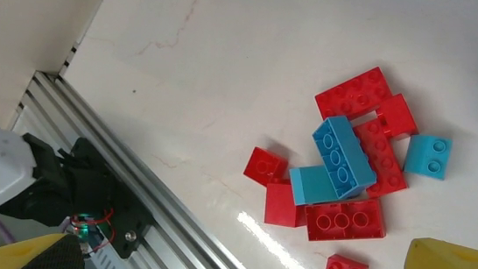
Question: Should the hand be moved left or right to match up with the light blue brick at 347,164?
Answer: right

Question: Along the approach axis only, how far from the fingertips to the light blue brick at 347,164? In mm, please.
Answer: 175 millimeters

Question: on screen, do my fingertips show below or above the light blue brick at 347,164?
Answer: below

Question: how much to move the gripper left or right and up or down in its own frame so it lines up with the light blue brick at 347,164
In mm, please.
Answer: right by 89 millimeters / down by 83 millimeters

